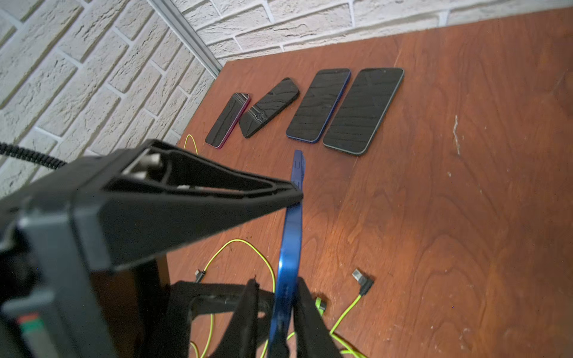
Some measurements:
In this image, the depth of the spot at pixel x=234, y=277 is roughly 303 millimetres.
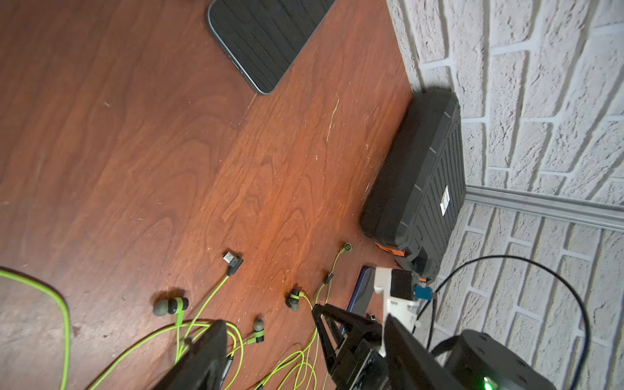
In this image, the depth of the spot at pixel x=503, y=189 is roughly 596 millimetres.
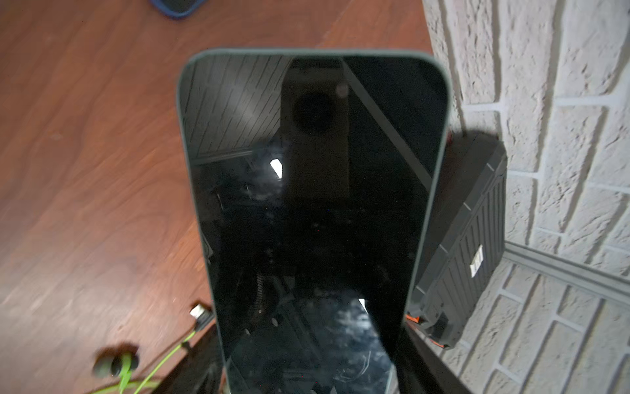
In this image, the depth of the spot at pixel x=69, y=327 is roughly 143 millimetres.
